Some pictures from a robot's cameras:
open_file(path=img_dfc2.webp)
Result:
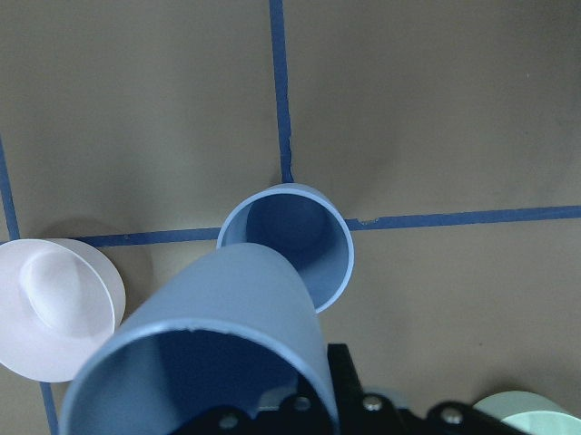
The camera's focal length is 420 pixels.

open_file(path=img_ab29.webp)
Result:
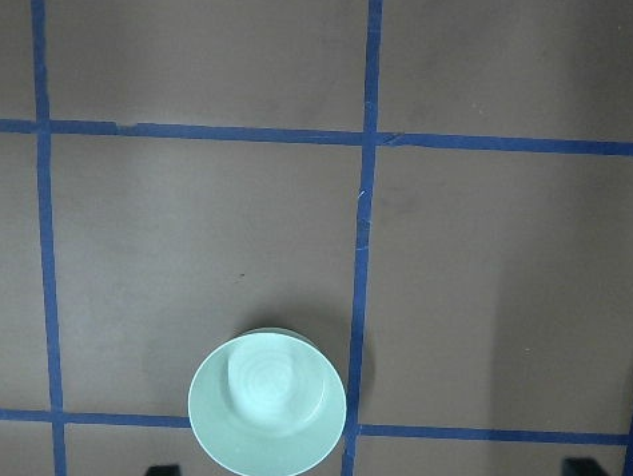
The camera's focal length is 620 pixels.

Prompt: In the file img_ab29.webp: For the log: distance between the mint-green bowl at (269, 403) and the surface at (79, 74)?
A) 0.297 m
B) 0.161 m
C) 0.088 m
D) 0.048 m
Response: A

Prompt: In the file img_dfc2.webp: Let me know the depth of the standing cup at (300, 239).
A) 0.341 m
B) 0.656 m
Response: A

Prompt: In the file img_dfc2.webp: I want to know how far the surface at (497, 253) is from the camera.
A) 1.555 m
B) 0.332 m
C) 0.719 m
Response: B

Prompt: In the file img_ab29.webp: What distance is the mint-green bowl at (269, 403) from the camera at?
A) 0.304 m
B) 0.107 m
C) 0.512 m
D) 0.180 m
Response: C

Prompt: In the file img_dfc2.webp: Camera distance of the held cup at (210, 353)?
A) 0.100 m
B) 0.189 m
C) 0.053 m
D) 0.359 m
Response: B

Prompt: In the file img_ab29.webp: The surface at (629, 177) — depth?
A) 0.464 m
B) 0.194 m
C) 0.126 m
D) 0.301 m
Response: A

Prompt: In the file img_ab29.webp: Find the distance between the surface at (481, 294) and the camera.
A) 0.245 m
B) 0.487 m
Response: B

